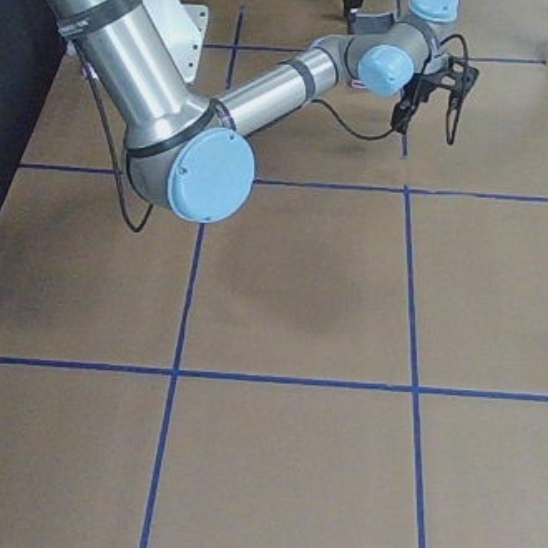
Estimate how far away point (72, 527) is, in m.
0.890
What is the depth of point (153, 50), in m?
0.673
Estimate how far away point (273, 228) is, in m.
1.183
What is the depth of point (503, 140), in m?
1.314
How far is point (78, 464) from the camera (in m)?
0.939
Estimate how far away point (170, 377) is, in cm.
101.9
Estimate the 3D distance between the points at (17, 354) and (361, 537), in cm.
62.7
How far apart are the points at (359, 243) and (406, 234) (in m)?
0.093
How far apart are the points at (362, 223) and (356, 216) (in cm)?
2.0
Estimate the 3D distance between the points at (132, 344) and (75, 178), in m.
0.392
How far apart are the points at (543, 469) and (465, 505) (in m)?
0.136
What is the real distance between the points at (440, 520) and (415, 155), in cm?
68.9
